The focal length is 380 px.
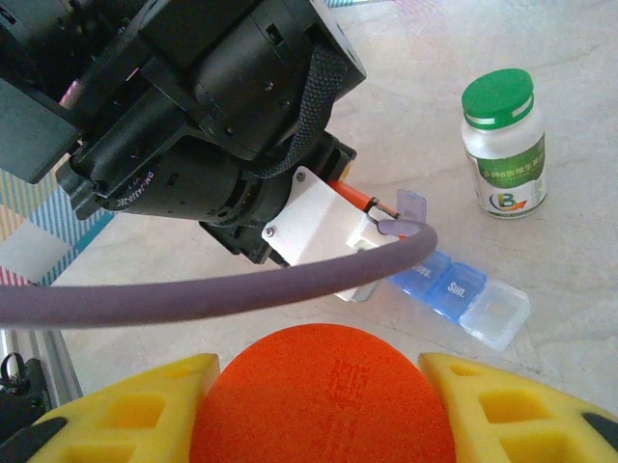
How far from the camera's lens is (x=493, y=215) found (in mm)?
302

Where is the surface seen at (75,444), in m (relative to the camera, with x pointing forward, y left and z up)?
(0.057, 0.035, -0.032)

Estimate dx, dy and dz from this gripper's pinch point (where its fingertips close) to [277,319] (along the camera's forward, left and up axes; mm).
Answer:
(260, 26, -46)

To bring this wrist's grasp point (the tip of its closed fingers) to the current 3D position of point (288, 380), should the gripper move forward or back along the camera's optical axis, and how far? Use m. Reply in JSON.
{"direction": "back", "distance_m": 0.020}

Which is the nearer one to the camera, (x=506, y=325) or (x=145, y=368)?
(x=506, y=325)

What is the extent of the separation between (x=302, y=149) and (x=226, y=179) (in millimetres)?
49

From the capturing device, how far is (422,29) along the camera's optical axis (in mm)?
515

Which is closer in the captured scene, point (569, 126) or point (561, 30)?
point (569, 126)

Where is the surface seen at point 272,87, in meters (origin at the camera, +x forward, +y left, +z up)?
(0.137, 0.011, 0.053)

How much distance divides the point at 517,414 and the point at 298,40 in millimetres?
121

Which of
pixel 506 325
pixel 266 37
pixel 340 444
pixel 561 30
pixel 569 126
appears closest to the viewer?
pixel 340 444

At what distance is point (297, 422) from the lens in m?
0.069

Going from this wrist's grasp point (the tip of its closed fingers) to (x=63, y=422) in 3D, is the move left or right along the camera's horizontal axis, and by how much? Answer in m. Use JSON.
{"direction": "left", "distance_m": 0.041}

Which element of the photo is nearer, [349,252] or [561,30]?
[349,252]

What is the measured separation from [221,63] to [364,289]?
0.152 m

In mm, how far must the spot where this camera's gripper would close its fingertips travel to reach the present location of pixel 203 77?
107

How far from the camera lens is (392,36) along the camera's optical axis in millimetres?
543

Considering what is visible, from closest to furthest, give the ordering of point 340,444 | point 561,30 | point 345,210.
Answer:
1. point 340,444
2. point 345,210
3. point 561,30

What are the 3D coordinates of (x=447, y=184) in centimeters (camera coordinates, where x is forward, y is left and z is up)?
(34.6, -13.1, 4.4)

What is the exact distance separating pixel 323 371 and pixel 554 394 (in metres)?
0.042

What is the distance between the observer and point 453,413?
0.068 m

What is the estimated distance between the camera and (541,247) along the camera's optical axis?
27.3 centimetres

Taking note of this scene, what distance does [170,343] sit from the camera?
40.4cm

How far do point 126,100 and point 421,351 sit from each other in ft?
0.794

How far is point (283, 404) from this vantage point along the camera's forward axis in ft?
0.233

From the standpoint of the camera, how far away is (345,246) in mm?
223

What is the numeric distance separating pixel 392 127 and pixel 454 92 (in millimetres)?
75
